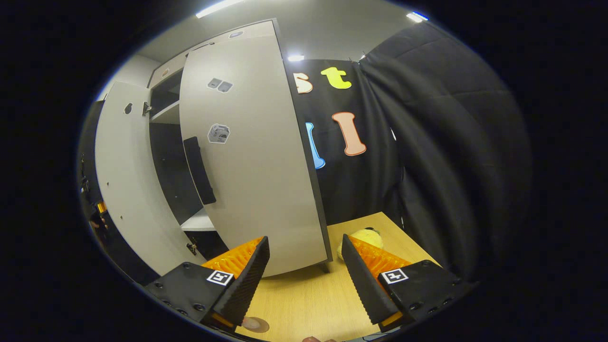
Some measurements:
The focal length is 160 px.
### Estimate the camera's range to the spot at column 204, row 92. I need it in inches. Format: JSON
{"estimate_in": 8.2}

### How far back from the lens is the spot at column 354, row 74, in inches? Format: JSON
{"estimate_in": 34.9}

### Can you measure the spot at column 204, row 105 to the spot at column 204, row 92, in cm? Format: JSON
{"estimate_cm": 3.7}

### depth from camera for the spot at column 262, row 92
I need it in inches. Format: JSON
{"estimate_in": 10.3}

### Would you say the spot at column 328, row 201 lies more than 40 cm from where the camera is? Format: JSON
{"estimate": true}

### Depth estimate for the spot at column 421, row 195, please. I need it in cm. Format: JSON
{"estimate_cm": 72.9}

